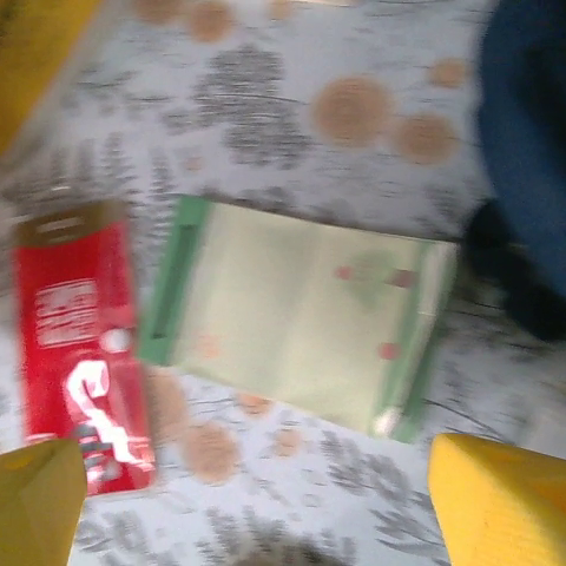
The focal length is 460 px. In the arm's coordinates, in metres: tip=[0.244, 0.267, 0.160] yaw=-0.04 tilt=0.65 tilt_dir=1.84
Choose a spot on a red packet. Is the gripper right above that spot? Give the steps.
Red packet: at (84, 355)
Going straight down, the gripper lands at: (313, 404)
Error right in the picture ≈ -0.127 m
Error up in the picture ≈ 0.024 m
Picture right, in the arm's axes = (cos(yaw), sin(yaw)) = (cos(-0.04), sin(-0.04)) = (0.999, -0.040)
Picture up, in the arm's axes = (-sin(yaw), cos(yaw)) = (0.040, 0.999)
Move = error right * picture right + error up * picture up = -0.127 * (0.999, -0.040) + 0.024 * (0.040, 0.999) = (-0.126, 0.029) m
Target = tip + move = (0.244, 0.267) + (-0.126, 0.029) = (0.118, 0.296) m
Distance to move = sqrt((-0.126)^2 + 0.029^2) = 0.129 m
Lined up (within 0.02 m)? 0.129 >= 0.02, so no
